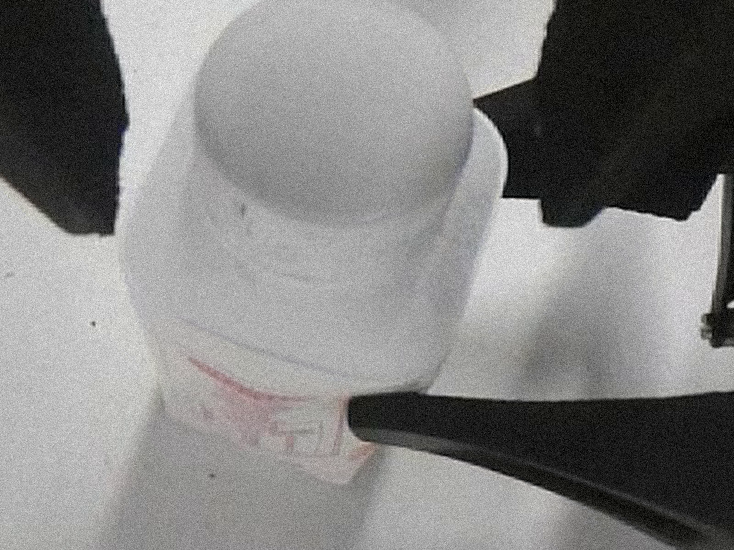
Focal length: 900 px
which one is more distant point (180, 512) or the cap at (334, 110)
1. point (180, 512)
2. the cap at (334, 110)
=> 1
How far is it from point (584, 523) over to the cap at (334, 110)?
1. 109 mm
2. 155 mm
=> 2
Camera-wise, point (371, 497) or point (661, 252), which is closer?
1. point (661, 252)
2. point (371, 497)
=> 2
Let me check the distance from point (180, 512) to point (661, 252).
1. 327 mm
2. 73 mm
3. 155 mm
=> 3
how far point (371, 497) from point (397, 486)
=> 7 mm
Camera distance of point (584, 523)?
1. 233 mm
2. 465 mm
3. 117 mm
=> 1
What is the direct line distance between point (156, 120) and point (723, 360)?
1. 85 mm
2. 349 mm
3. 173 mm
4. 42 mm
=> 3
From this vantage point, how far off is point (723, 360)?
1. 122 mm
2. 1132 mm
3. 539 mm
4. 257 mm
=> 4
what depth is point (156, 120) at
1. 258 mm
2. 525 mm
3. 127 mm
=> 1
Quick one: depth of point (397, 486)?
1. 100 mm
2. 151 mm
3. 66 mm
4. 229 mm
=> 4
